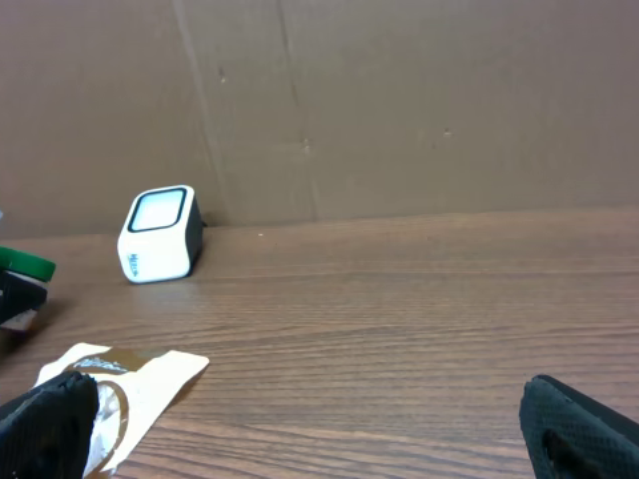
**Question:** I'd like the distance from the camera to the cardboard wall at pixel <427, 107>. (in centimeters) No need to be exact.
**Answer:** Close to 55 centimetres.

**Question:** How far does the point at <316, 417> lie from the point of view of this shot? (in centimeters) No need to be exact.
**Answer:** About 32 centimetres.

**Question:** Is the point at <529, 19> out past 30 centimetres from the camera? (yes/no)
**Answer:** Yes

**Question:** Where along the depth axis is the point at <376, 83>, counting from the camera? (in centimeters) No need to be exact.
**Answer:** Around 55 centimetres.

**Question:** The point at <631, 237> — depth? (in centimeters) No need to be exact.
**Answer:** I'd estimate 48 centimetres.

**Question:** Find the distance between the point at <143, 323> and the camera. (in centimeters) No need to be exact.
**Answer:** Close to 47 centimetres.

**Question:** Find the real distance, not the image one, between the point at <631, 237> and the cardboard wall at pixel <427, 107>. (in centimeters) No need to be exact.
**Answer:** Approximately 28 centimetres.

